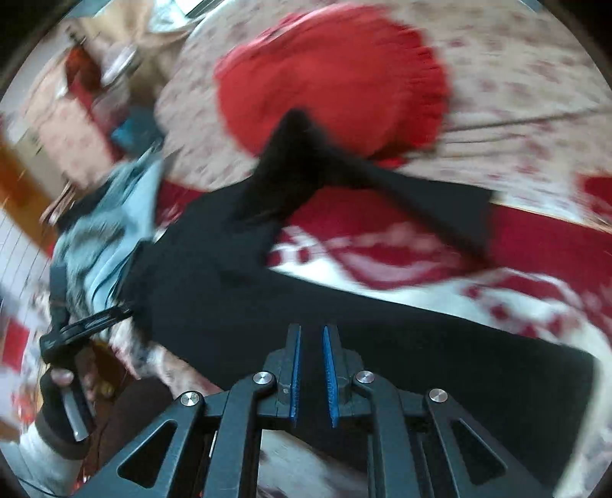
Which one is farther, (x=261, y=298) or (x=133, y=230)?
(x=133, y=230)

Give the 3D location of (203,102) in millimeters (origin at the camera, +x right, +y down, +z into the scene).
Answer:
(-318, -514, 529)

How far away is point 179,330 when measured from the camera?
0.218 metres

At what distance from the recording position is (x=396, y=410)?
0.060 metres

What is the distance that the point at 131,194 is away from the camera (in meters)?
0.485

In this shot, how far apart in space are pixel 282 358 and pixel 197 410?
4.2cm

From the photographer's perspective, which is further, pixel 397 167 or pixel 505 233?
pixel 397 167

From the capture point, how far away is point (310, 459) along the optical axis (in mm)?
137

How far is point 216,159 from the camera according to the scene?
1.925ft

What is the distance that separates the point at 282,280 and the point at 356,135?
249 millimetres

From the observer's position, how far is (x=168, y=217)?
50.5 cm

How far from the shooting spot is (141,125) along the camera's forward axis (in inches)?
27.91

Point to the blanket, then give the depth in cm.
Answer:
(420, 261), 18.4 cm

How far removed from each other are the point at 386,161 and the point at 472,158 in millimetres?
154

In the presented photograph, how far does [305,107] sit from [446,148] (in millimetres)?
239

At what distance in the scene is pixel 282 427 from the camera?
66 mm

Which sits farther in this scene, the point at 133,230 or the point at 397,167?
the point at 133,230

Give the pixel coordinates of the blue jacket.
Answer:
[114, 229]

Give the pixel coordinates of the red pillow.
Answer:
(332, 72)

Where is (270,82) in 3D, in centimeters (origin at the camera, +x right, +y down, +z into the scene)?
(-6.0, -30.1, 28.4)
